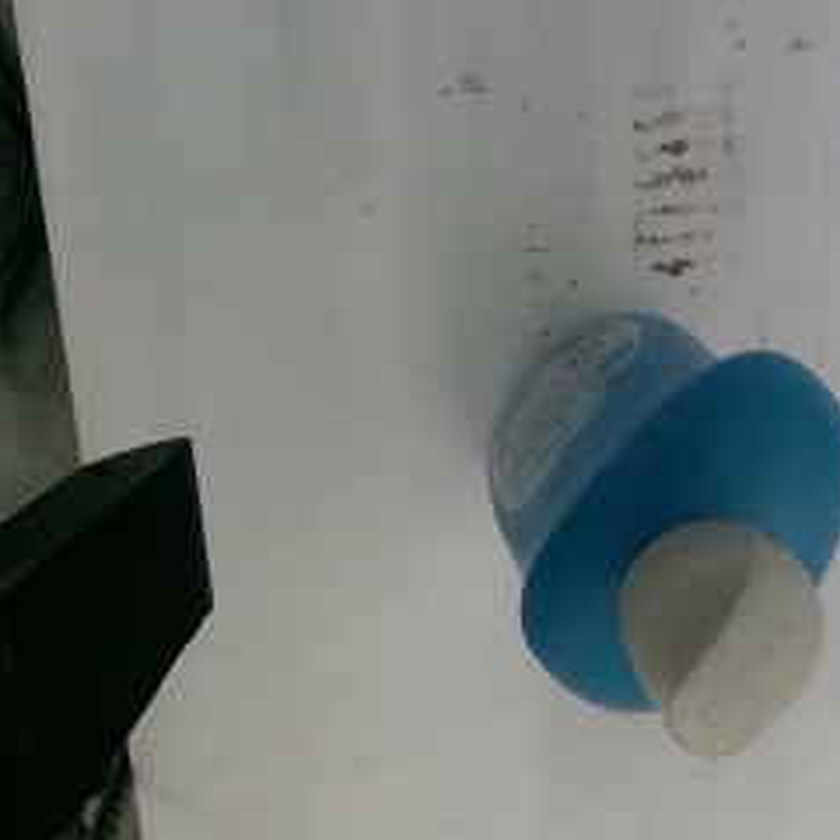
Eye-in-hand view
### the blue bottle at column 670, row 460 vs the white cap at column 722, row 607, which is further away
It would be the blue bottle.

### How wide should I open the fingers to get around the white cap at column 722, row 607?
0.031m or so.

